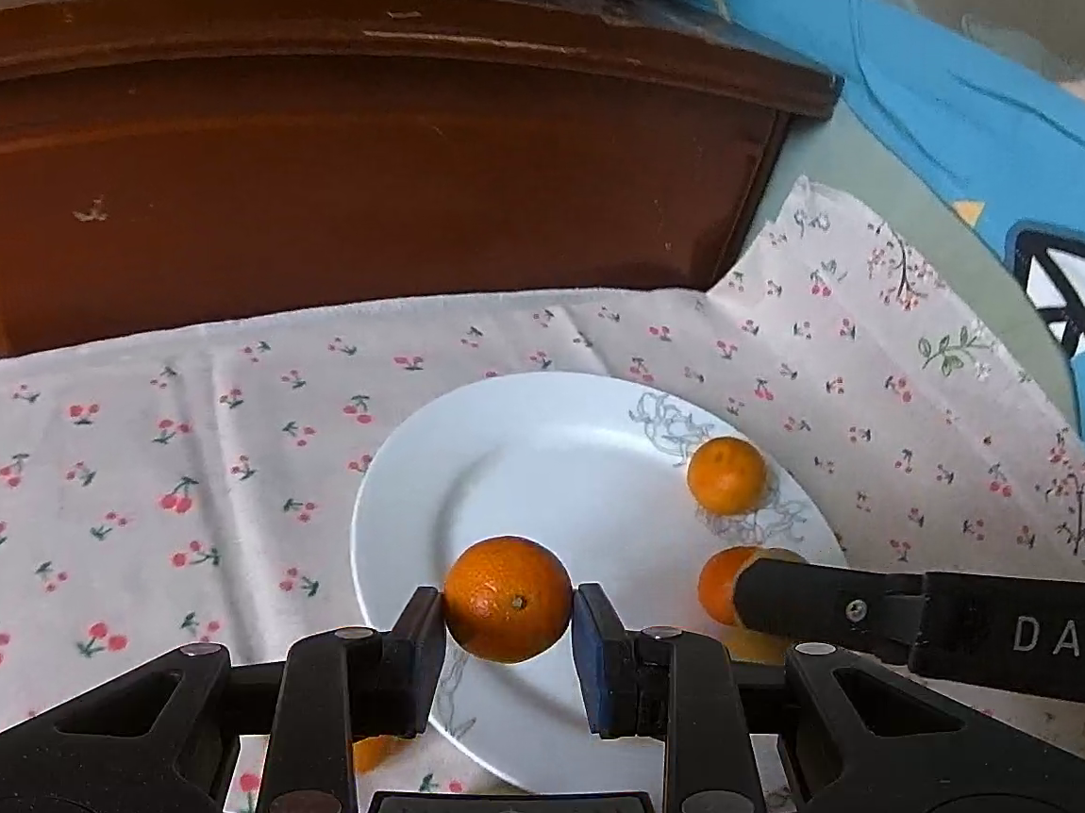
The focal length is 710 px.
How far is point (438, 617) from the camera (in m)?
0.137
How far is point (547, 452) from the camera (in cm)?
30.3
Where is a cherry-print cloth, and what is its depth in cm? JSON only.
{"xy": [40, 489], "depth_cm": 23.1}
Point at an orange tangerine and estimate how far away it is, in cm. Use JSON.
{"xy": [507, 600], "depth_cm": 13.9}
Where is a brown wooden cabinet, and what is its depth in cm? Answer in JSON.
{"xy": [343, 178], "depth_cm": 29.8}
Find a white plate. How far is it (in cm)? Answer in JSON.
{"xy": [512, 461], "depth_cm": 29.3}
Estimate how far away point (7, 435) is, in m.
0.243
